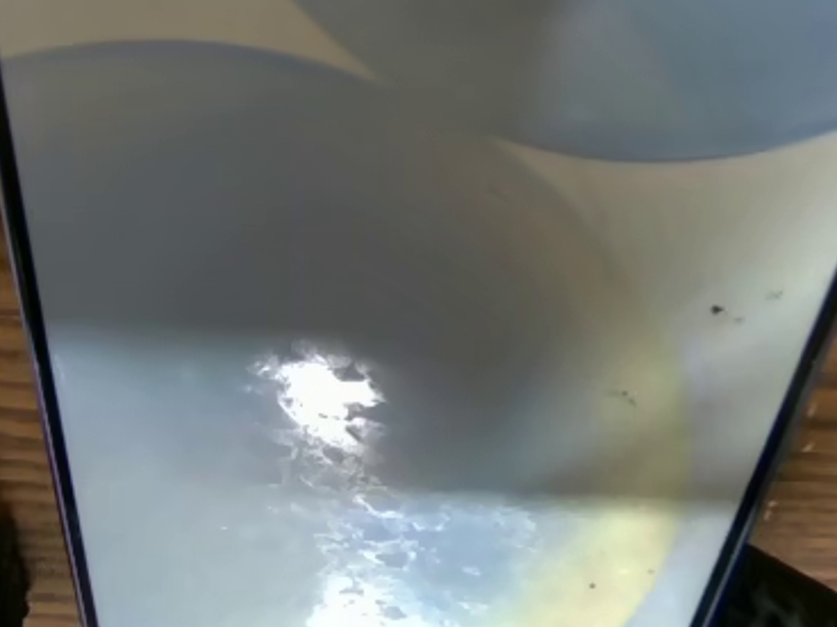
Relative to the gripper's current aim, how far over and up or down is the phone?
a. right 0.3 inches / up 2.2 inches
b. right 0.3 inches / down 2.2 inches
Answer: a.
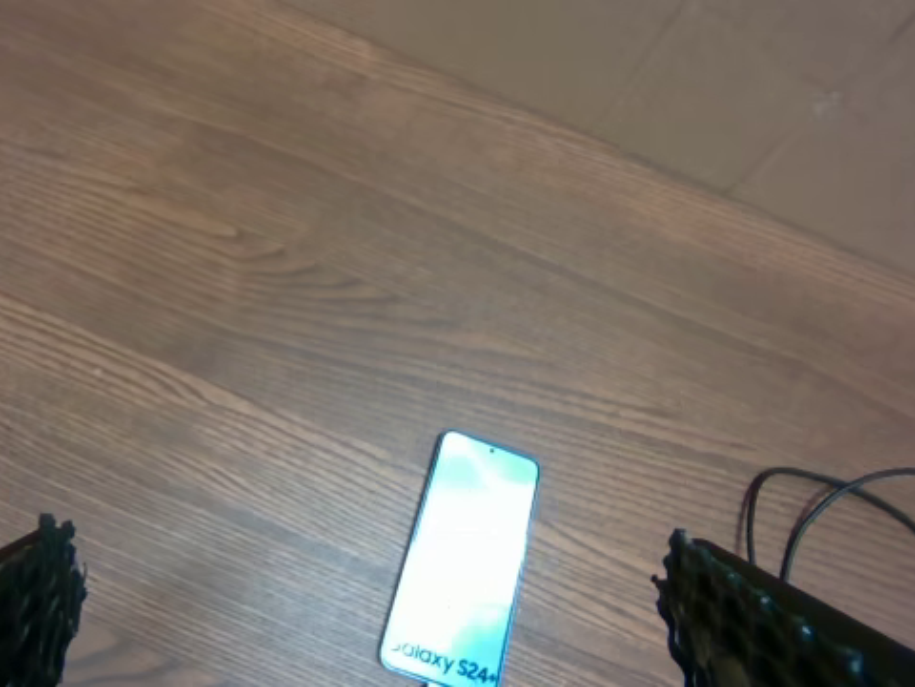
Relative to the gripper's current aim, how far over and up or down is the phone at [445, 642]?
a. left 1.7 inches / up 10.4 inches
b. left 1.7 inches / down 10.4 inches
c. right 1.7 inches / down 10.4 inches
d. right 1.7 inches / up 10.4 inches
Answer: c.
